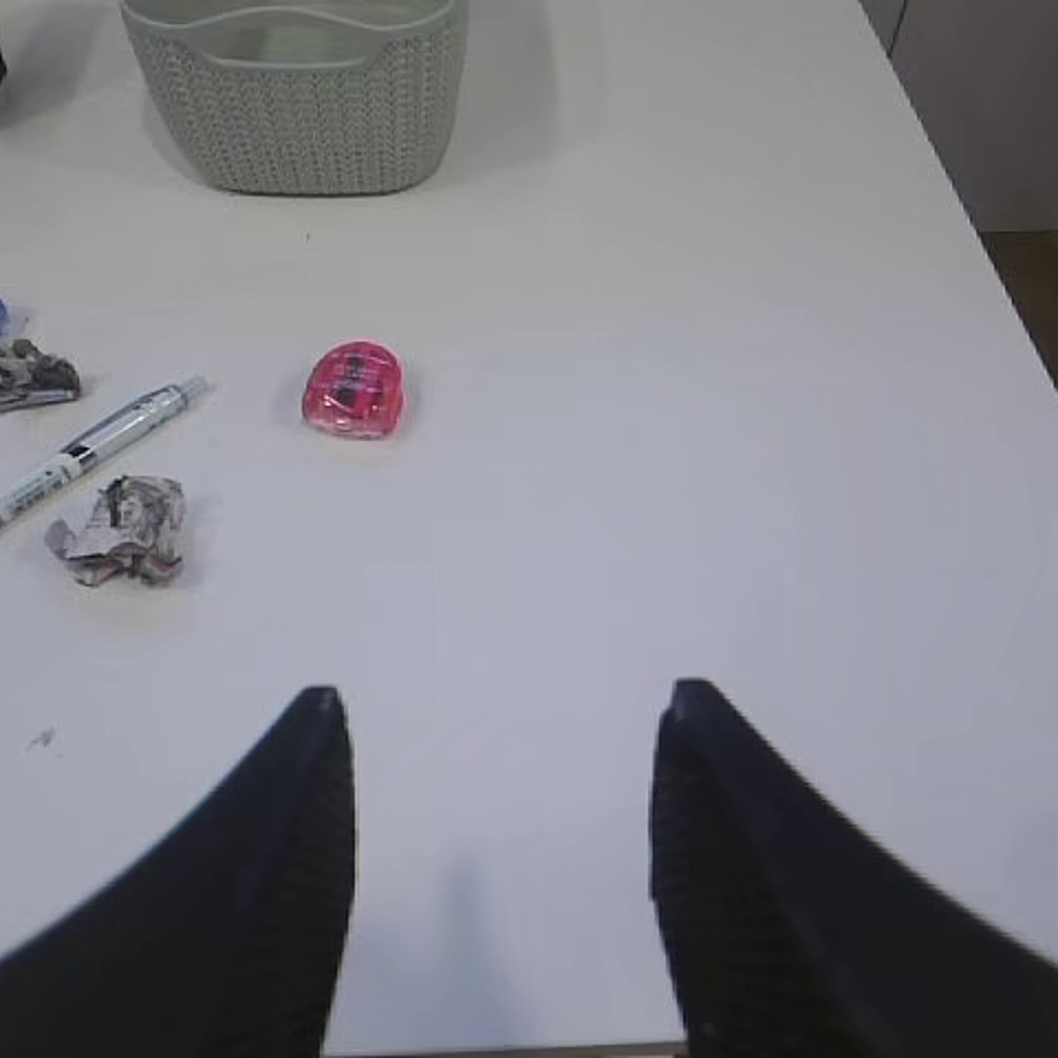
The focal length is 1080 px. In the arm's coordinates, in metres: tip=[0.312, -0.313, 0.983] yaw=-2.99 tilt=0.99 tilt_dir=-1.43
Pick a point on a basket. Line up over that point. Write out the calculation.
Basket: pixel (311, 98)
Going straight down, the gripper lands at: (471, 997)
Offset right in the picture ≈ -0.069 m
Offset up in the picture ≈ 0.356 m
Picture right, in the arm's axes = (cos(yaw), sin(yaw)) = (cos(-2.99), sin(-2.99)) = (-0.989, -0.151)
Picture up, in the arm's axes = (-sin(yaw), cos(yaw)) = (0.151, -0.989)
Move = offset right * picture right + offset up * picture up = -0.069 * (-0.989, -0.151) + 0.356 * (0.151, -0.989) = (0.122, -0.342) m
Target = tip + move = (0.312, -0.313) + (0.122, -0.342) = (0.434, -0.655) m
Length of the move = sqrt(0.122^2 + (-0.342)^2) = 0.363 m
Already lined up (within 0.02 m)? 0.363 >= 0.02, so no
